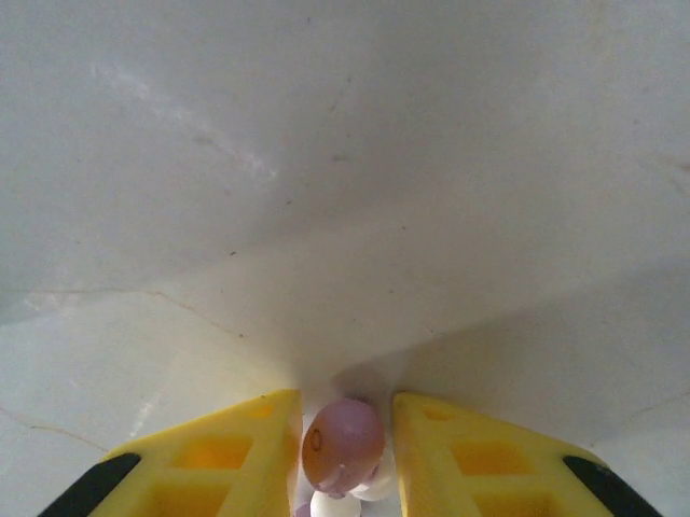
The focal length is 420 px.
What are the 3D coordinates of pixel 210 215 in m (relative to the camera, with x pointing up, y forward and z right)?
(0.007, 0.072, -0.022)

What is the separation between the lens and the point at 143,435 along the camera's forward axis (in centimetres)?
11.2

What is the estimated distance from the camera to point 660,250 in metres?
0.063

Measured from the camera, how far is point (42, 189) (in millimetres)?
75

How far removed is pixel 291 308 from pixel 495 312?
0.121 feet

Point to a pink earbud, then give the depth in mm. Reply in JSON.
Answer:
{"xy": [343, 442], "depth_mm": 78}

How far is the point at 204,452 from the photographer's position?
70 millimetres

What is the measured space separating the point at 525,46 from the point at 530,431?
0.193 ft

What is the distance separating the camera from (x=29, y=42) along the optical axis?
2.43 inches

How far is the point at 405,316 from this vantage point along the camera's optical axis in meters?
0.077

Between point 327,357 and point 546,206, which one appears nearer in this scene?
point 546,206

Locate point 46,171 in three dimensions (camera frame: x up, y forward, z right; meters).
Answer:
(0.015, 0.073, -0.051)

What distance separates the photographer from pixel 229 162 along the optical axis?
67 millimetres

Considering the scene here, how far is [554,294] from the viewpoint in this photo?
70mm

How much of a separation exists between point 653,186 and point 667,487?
0.072 meters

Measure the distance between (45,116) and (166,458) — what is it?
57 millimetres

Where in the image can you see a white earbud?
(334, 504)

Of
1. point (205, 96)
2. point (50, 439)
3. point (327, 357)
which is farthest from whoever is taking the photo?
point (50, 439)
